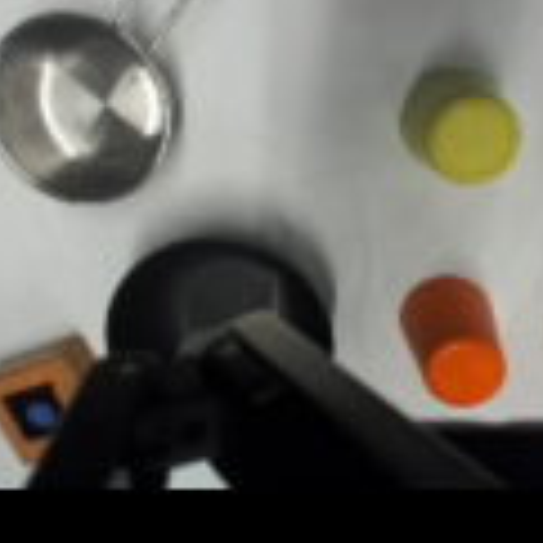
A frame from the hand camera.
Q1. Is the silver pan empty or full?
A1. The silver pan looks empty.

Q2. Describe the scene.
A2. A shiny metal pan, a round black bowl-like object, a yellow cup and an orange cup sit on a pale surface. A wooden box-like item with a blue round shape in it is at the left edge. Dark gripper parts cover the lower part of the view.

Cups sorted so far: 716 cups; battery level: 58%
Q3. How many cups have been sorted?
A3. So far, 716 cups have been sorted.

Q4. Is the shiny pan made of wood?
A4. No, it looks like metal.

Q5. In this picture, how far from the camera is the surface at (455, 141)? (Unit: cm) Roughly is fine.
A5. 32 cm.

